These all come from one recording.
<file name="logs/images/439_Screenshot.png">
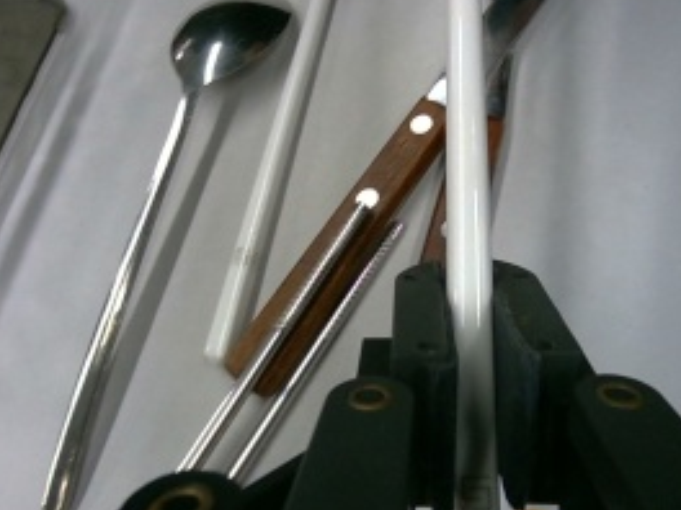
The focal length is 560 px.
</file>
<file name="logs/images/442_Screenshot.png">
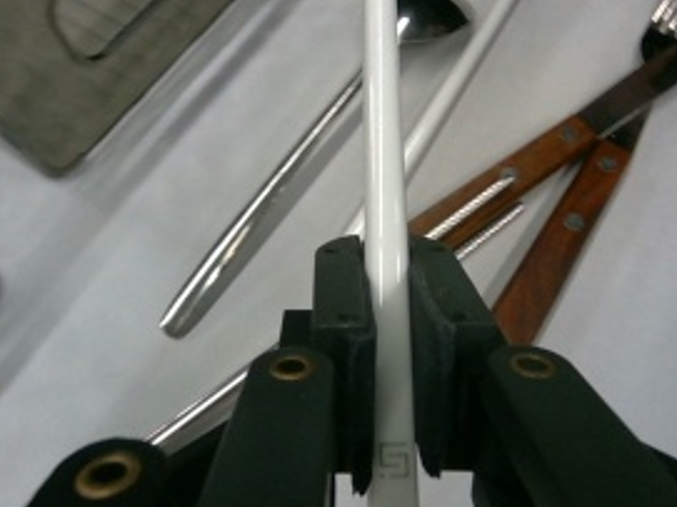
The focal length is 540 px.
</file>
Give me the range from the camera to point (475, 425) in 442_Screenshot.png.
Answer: around 7.5 centimeters
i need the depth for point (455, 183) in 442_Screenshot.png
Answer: around 19.7 centimeters
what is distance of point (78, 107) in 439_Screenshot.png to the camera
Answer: around 21.5 centimeters
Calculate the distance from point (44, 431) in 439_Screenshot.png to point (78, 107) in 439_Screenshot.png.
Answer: around 11.2 centimeters
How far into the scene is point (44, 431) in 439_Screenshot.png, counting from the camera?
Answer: around 17.7 centimeters
